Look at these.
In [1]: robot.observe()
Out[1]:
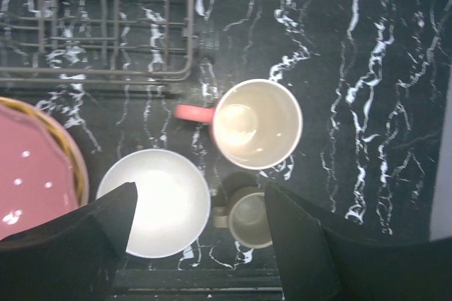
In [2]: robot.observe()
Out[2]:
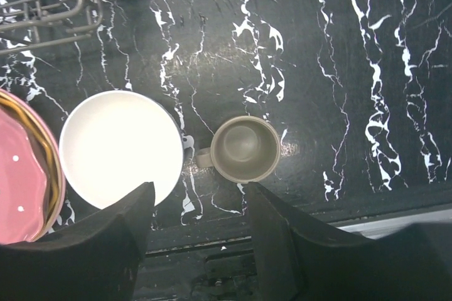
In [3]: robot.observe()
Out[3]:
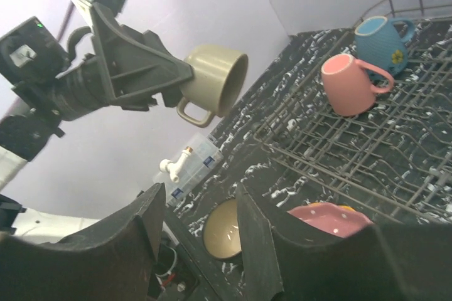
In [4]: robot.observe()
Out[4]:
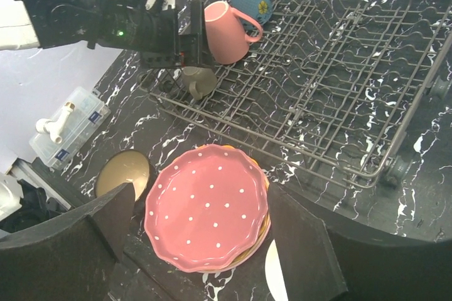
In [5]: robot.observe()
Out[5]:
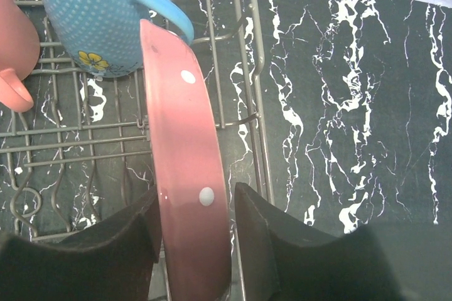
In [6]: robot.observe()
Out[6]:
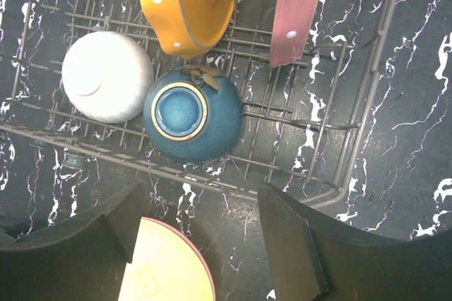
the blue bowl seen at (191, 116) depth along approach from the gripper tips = 0.125 m.
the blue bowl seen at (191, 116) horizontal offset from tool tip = Left 0.009 m.
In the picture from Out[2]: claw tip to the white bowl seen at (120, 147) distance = 0.130 m.
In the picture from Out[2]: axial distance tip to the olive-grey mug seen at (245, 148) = 0.120 m.
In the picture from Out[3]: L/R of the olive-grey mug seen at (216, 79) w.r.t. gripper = Right.
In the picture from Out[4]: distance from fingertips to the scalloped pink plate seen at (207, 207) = 0.270 m.
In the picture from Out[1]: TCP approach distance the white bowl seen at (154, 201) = 0.065 m.
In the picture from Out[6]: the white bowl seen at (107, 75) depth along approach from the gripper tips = 0.182 m.
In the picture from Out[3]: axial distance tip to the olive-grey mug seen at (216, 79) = 0.127 m.
